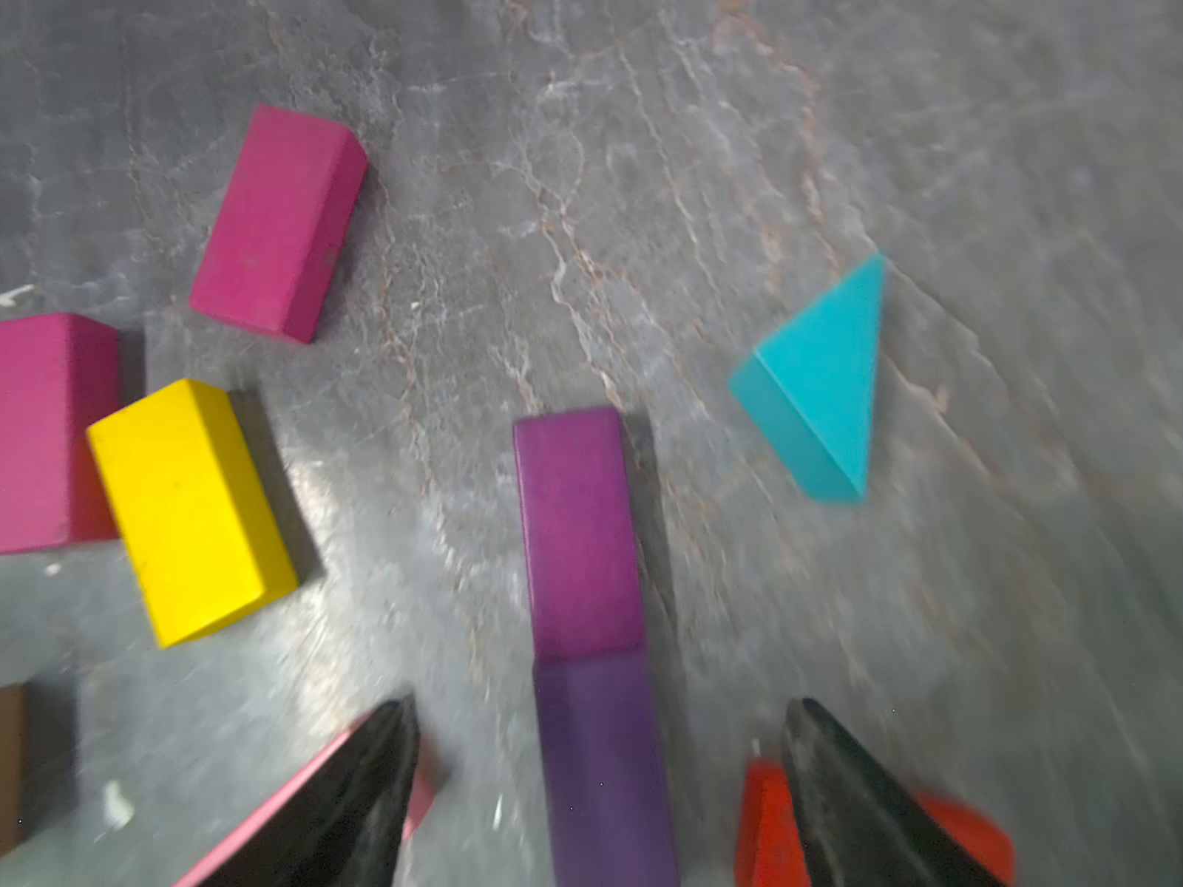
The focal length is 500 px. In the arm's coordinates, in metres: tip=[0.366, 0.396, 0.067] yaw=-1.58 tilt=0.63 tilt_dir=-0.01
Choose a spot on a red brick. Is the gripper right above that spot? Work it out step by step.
Red brick: at (764, 828)
Where the gripper would land: (602, 680)
Gap right in the picture ≈ 0.040 m
Gap up in the picture ≈ -0.032 m
Picture right, in the arm's axes = (cos(yaw), sin(yaw)) = (cos(-1.58), sin(-1.58)) = (-0.009, -1.000)
Picture up, in the arm's axes = (-sin(yaw), cos(yaw)) = (1.000, -0.009)
Move = gap right · picture right + gap up · picture up = 0.040 · (-0.009, -1.000) + (-0.032) · (1.000, -0.009) = (-0.032, -0.040) m
Target = tip + move = (0.366, 0.396) + (-0.032, -0.040) = (0.334, 0.356) m
Distance to move = √((-0.032)² + (-0.040)²) = 0.051 m
Lined up (within 0.02 m)? 0.051 ≥ 0.02, so no
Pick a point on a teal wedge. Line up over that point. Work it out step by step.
Teal wedge: at (824, 383)
Where the gripper would land: (602, 680)
Gap right in the picture ≈ 0.051 m
Gap up in the picture ≈ 0.066 m
Picture right, in the arm's axes = (cos(yaw), sin(yaw)) = (cos(-1.58), sin(-1.58)) = (-0.009, -1.000)
Picture up, in the arm's axes = (-sin(yaw), cos(yaw)) = (1.000, -0.009)
Move = gap right · picture right + gap up · picture up = 0.051 · (-0.009, -1.000) + 0.066 · (1.000, -0.009) = (0.066, -0.052) m
Target = tip + move = (0.366, 0.396) + (0.066, -0.052) = (0.432, 0.344) m
Distance to move = √(0.066² + (-0.052)²) = 0.084 m
Lined up already (within 0.02 m)? 0.084 ≥ 0.02, so no
